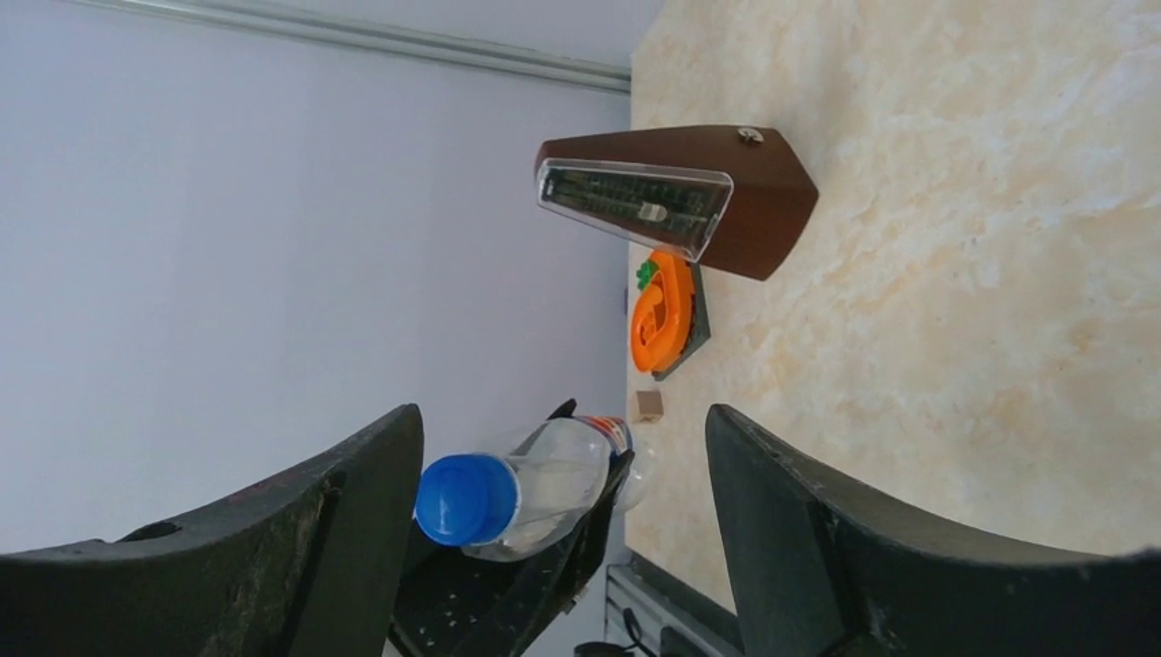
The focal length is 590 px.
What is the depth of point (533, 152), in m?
0.885
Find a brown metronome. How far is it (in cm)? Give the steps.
Position in the image: (703, 190)
Edge pixels: (543, 145), (809, 216)
Size in pixels = sqrt((809 - 543)**2 + (216 - 145)**2) = 275 px
Actual size ~ 20.5 cm
Distance = focal length * actual size / size in pixels = 590 * 20.5 / 275 = 44.0 cm
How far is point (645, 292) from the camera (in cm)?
68.9
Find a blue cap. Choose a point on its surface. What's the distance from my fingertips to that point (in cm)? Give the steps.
Where the fingertips would meet: pixel (564, 414), depth ~ 14.9 cm
Blue cap: pixel (466, 500), depth ~ 19.4 cm
Forward = object depth - fingertip depth = 19.4 - 14.9 = 4.5 cm
Right of the fingertips ~ -3.4 cm
Down from the fingertips ~ 3.4 cm
Straight-line distance = sqrt(forward**2 + right**2 + down**2) = sqrt(4.5**2 + (-3.4)**2 + 3.4**2) = 6.6 cm
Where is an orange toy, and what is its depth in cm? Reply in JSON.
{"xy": [663, 311], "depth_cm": 65.9}
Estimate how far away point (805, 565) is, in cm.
8.7
